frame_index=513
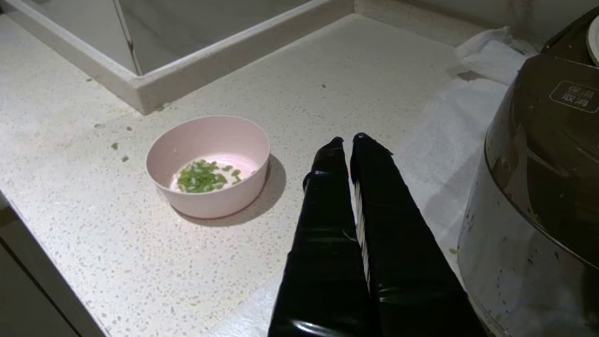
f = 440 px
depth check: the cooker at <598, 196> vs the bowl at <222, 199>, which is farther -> bowl
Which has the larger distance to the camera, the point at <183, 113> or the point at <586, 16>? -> point at <183, 113>
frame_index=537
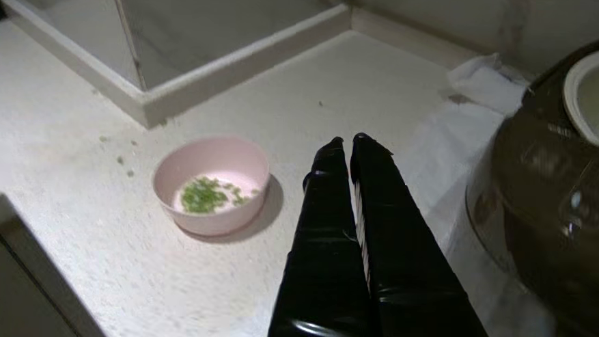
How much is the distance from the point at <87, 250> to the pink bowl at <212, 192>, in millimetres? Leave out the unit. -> 133
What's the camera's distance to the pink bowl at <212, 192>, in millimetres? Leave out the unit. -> 485
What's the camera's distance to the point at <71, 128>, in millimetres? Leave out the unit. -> 584
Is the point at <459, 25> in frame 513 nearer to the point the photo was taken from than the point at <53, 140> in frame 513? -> no
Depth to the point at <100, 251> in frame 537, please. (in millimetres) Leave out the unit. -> 439
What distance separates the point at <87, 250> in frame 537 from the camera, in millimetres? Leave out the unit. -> 440
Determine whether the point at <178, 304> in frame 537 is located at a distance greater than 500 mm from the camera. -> no
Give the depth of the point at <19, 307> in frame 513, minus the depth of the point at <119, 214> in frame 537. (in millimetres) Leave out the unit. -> 119
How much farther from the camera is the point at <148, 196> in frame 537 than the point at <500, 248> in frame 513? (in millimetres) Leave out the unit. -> 255
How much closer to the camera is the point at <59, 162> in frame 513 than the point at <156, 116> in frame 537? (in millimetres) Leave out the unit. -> 82
